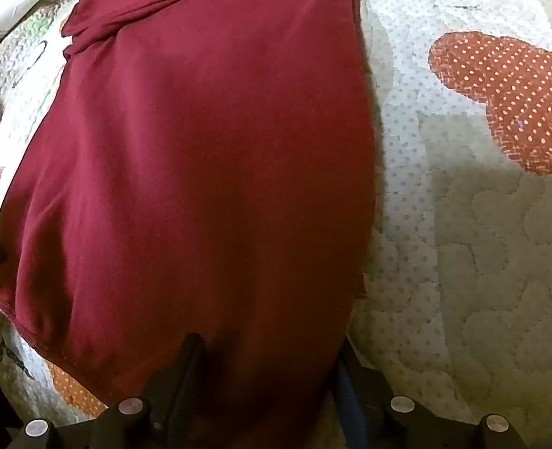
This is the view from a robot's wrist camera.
How far is the spot at pixel 494,350 from me, looking through this camera, in centimetres? A rough figure will do. Use a full sentence.
The camera's distance to the spot at pixel 494,350 comes out to 10 centimeters.
Compute the depth of the quilted heart-print bedspread located at 497,255 in camera coordinates. Measure in centimetres. A rough figure will do. Use a full sentence.
The camera is separated from the quilted heart-print bedspread located at 497,255 by 11 centimeters.
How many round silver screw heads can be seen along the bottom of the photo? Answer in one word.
Four
How far back from the lens is the maroon garment located at 199,159, in centimetres? A rough figure will do. Use a full sentence.
The estimated depth of the maroon garment located at 199,159 from the camera is 16 centimeters.
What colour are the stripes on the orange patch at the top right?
It has pale dots, not stripes
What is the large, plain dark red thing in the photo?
A piece of clothing
